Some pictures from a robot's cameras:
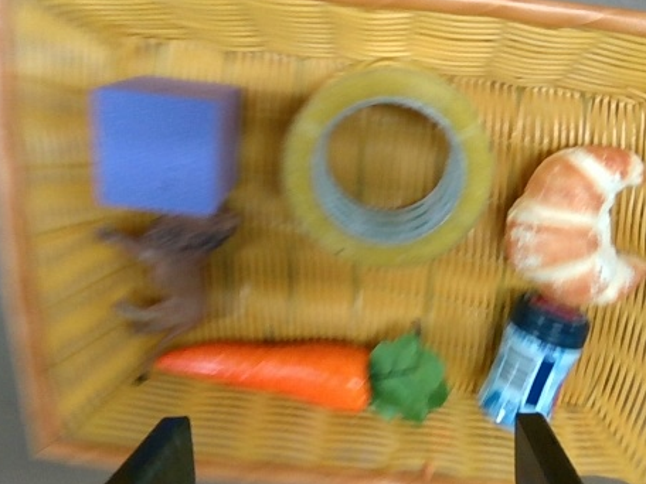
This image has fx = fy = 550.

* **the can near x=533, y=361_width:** 4.3 centimeters.
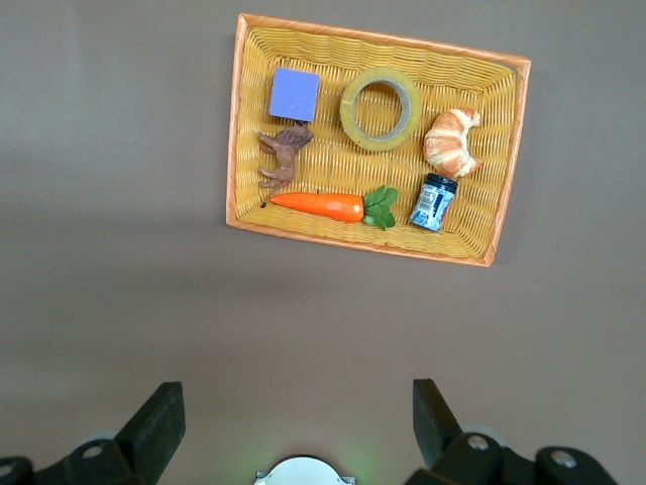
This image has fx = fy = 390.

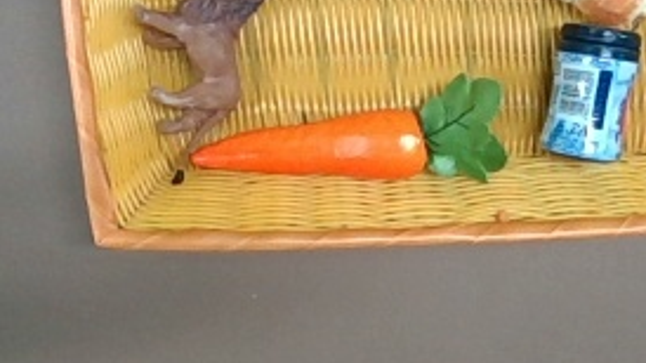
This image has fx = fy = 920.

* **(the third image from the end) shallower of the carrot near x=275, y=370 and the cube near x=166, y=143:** The cube.
